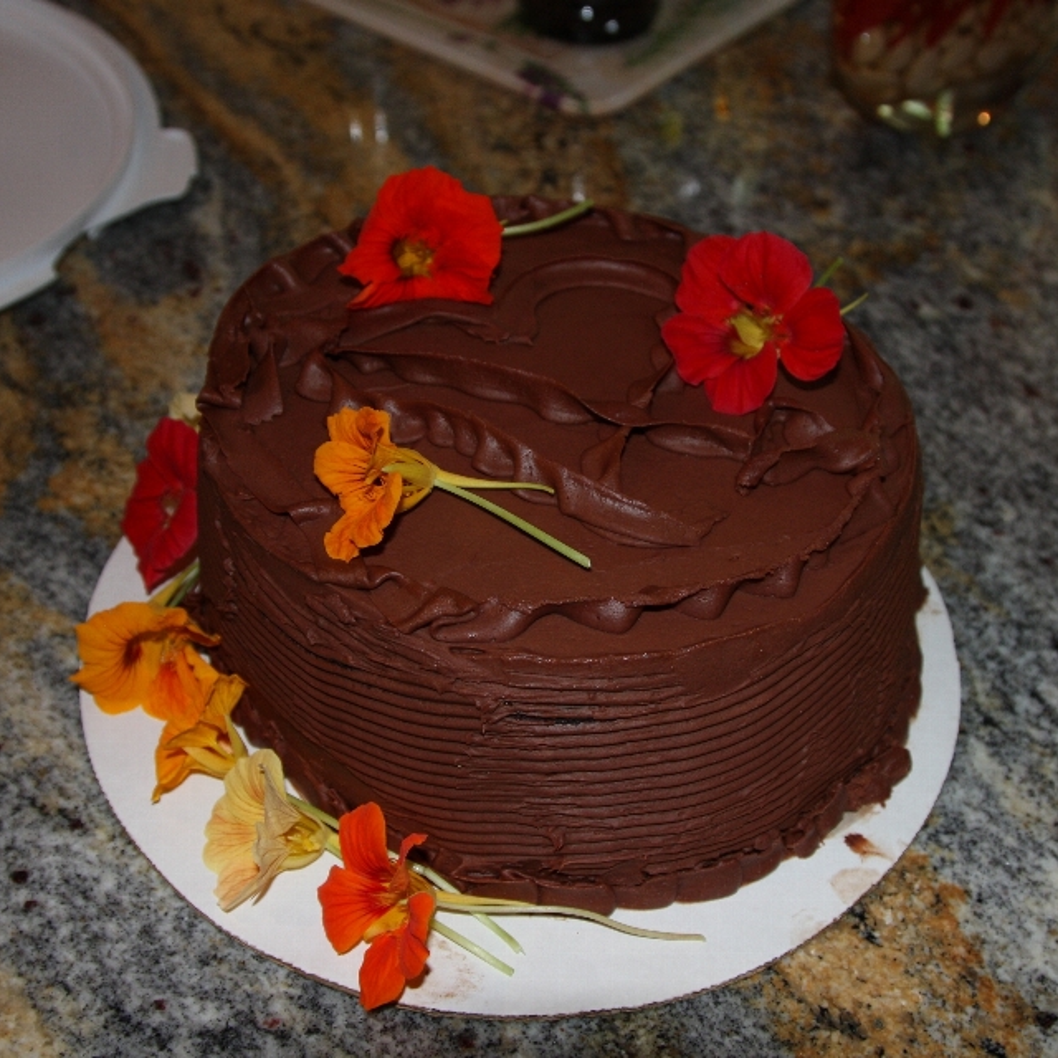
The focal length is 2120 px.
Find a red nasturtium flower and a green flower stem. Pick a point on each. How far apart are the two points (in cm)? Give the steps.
Red nasturtium flower: at (377, 906), depth: about 57.4 cm
Green flower stem: at (557, 911), depth: about 59.5 cm
Difference across the image: about 4.9 cm
Depth difference = 59.5 - 57.4 = 2.1 cm
Total distance = sqrt(difference across the image^2 + depth difference^2) = sqrt(4.9^2 + 2.1^2) = 5.3 cm
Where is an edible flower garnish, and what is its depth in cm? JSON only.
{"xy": [395, 485], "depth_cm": 55.0}
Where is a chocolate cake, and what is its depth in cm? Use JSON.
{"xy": [531, 640], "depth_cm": 54.8}
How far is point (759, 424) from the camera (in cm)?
60.0
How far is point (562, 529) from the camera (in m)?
0.573
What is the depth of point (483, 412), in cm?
60.2
